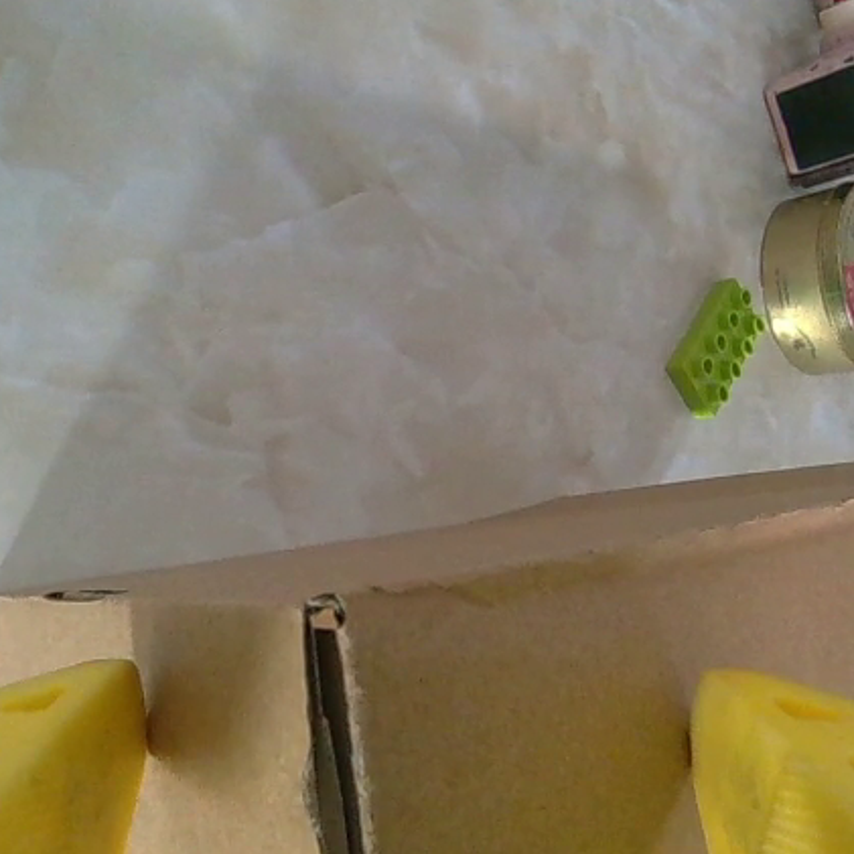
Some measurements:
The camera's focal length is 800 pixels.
Query: Please indicate whether the robot's gripper is to the left or right of the green brick at (715, 347) in the image.
Result: left
Query: In the picture, would the green brick at (715, 347) be moved right or left to get to the small pink container at (850, 100)?
Result: right
Query: In the wrist camera image, does the round tin at (844, 276) need to be moved right or left to be at the green brick at (715, 347)?
Result: left
Query: Which way does the round tin at (844, 276) have to go in the picture to reach the small pink container at (850, 100)? Up or down?
Result: up
Query: Given the small pink container at (850, 100), is the green brick at (715, 347) down or up from it in the picture?
Result: down
